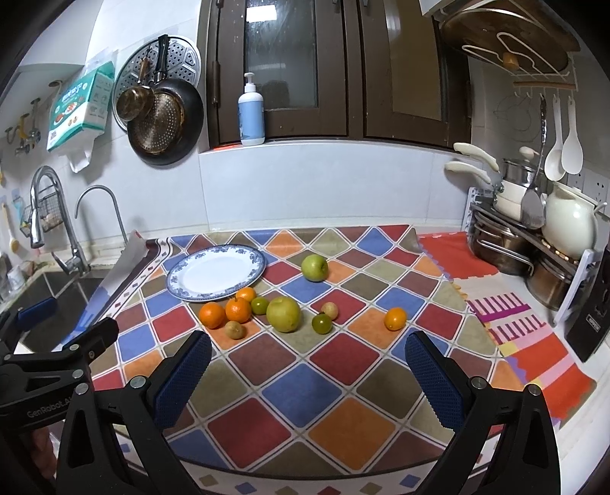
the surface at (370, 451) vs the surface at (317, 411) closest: The surface at (370, 451).
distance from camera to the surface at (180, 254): 556 mm.
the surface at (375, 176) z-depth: 530 mm.
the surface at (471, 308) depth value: 335 mm.
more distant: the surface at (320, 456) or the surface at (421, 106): The surface at (421, 106).
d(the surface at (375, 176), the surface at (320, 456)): 556 mm.
